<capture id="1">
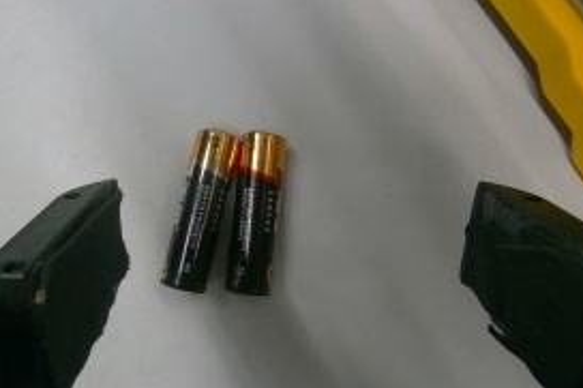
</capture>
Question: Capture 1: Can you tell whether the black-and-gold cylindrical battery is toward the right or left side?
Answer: left

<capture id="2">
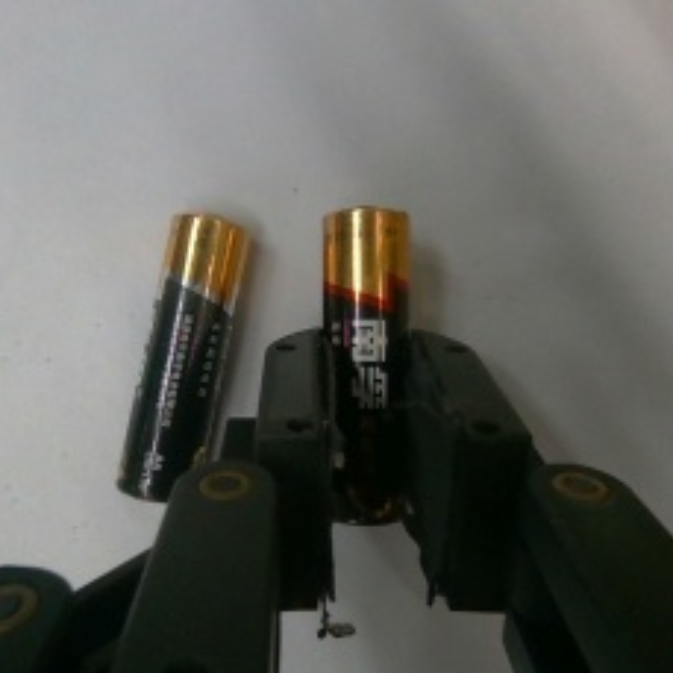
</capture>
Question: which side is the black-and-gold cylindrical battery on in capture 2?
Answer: left

